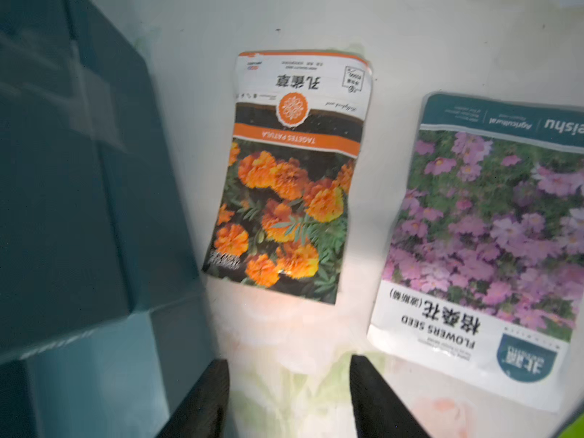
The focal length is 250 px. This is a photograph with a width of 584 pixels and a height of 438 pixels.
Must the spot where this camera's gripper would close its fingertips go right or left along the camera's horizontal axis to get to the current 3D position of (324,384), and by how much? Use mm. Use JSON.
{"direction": "right", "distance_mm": 26}

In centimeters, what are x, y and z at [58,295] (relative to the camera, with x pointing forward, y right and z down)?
(9.2, -9.2, 2.8)

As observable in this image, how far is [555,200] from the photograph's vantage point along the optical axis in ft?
0.50

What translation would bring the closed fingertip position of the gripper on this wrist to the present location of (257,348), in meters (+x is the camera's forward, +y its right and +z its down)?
(0.091, -0.023, 0.039)

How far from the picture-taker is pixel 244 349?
18.6 centimetres

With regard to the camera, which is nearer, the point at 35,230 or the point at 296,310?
the point at 35,230

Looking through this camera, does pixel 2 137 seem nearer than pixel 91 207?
Yes

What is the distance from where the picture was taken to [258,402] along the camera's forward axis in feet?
0.59

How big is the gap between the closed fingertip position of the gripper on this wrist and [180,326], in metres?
0.09

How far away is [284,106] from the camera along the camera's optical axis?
19.5cm

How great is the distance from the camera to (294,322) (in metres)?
0.18

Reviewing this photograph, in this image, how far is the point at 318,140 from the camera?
0.19m

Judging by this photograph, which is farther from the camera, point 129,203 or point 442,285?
point 442,285

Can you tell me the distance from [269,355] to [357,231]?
10.8 centimetres

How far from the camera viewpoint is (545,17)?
18.1 cm

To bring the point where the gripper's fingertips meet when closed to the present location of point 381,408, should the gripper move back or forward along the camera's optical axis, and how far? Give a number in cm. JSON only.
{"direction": "back", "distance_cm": 2.6}

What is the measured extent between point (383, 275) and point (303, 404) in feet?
0.34

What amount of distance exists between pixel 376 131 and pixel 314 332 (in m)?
0.15

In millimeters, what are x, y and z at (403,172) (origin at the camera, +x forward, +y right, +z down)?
(184, 81, -31)

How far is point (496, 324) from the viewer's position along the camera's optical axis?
0.501 ft

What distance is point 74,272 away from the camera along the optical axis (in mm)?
101

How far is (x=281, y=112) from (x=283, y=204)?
0.07 m

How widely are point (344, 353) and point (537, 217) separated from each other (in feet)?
0.47

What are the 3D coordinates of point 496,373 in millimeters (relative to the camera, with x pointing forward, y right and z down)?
(151, 123, 87)

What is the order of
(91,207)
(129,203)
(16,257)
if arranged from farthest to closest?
(129,203) → (91,207) → (16,257)

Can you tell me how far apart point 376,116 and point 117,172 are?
180mm

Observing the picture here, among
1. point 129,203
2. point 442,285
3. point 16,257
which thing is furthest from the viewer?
point 442,285
